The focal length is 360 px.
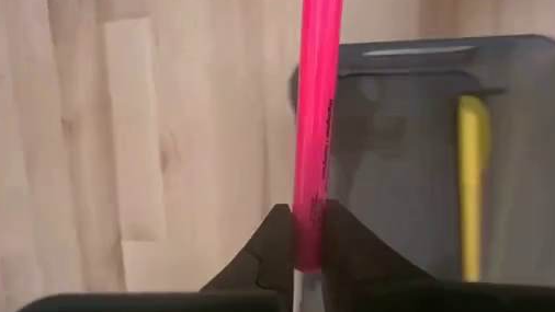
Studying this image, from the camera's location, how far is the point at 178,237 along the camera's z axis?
0.309 meters

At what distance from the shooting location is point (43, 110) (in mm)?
310

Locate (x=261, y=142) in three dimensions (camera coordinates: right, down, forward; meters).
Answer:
(-0.013, -0.010, 0.284)

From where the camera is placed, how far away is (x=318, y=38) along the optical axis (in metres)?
0.087

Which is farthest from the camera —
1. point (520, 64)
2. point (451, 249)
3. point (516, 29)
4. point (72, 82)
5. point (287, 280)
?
point (72, 82)

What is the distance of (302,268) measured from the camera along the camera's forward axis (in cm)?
9.2

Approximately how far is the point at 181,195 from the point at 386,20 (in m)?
0.212

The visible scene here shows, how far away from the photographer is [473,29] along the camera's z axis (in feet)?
0.817

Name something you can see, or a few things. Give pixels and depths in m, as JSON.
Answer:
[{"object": "yellow marker", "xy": [472, 178], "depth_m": 0.252}]

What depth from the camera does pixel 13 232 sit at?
0.336 meters

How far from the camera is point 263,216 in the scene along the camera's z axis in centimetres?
29.3

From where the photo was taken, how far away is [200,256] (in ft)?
1.011

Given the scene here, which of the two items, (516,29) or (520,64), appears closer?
(520,64)

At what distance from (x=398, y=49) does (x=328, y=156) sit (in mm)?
124

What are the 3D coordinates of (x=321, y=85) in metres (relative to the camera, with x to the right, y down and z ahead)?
(0.011, -0.017, 0.089)

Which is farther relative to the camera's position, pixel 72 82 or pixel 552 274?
pixel 72 82

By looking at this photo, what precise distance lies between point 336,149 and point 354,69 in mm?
61

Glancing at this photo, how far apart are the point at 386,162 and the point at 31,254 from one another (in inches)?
13.51
